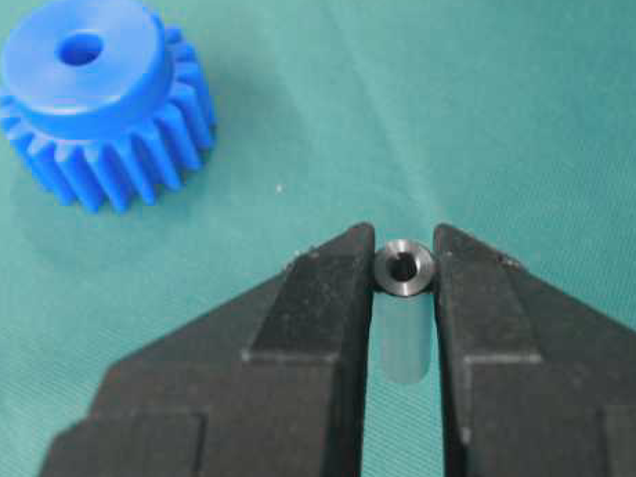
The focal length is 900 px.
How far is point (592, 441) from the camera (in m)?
0.080
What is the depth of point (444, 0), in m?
0.340
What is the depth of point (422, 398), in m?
0.259
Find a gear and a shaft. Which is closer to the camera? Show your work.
Gear: at (105, 103), depth ≈ 26.2 cm
Shaft: at (405, 266), depth ≈ 14.6 cm
Comparison: 14.6 < 26.2
Answer: shaft
